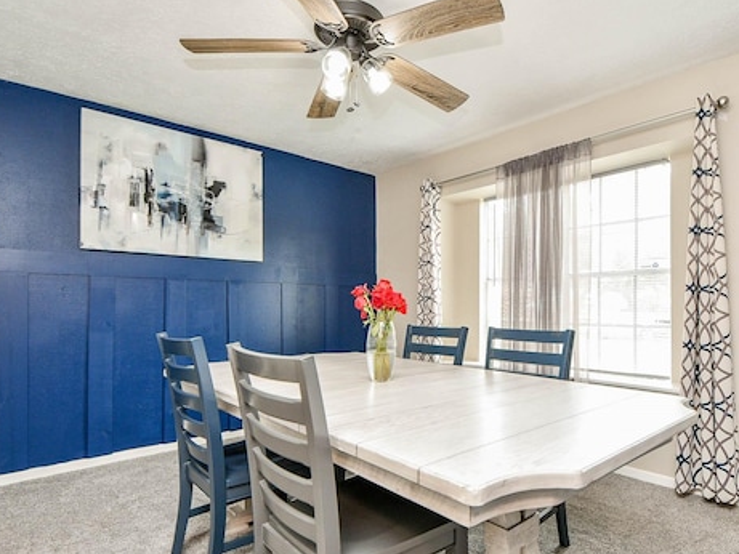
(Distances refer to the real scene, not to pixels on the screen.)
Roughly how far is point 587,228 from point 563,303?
0.56 m

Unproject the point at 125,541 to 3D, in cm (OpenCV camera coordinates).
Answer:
(-114, 126, 214)

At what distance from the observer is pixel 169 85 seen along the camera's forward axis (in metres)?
3.07

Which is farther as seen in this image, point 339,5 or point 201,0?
point 201,0

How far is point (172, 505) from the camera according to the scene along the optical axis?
99.3 inches

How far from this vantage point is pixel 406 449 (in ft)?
3.44

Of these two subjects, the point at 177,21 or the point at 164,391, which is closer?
the point at 177,21

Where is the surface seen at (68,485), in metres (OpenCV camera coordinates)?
(-1.85, 1.31, 2.87)

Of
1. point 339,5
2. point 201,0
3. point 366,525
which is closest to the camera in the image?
point 366,525

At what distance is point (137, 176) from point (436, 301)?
2600 mm

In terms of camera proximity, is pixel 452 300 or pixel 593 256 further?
pixel 452 300

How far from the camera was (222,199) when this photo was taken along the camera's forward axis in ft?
12.8

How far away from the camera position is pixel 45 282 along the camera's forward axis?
320 centimetres

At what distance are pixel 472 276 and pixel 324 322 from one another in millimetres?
1557

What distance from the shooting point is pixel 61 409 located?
3177mm

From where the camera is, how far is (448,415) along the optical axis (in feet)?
4.45

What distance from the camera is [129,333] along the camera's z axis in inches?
136

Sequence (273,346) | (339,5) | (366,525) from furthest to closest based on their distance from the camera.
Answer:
1. (273,346)
2. (339,5)
3. (366,525)

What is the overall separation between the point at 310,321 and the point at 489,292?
5.84 ft

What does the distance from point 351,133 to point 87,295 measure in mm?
2327

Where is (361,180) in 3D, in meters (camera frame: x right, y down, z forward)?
(-0.06, -1.05, 4.86)

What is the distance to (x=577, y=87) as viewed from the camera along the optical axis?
111 inches

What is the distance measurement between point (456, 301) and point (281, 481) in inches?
133
